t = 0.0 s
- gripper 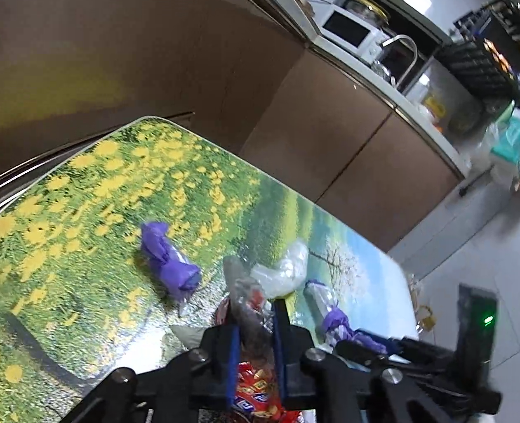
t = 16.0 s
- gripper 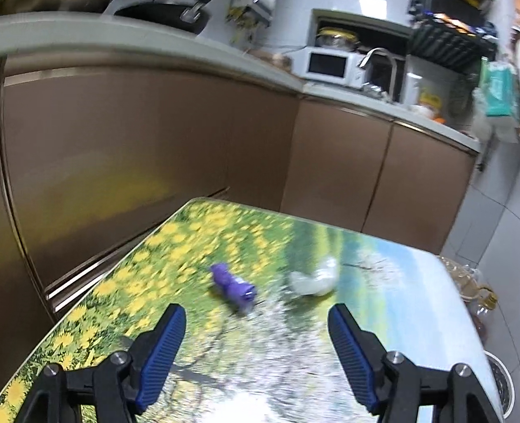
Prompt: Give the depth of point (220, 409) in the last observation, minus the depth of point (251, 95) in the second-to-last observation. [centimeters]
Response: -66.6 centimetres

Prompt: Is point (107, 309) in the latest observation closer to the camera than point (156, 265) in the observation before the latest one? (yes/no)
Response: no

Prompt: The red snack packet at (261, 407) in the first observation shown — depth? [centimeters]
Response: 11.8 centimetres

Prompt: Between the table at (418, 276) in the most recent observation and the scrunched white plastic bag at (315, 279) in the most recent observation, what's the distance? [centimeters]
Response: 24.4 centimetres

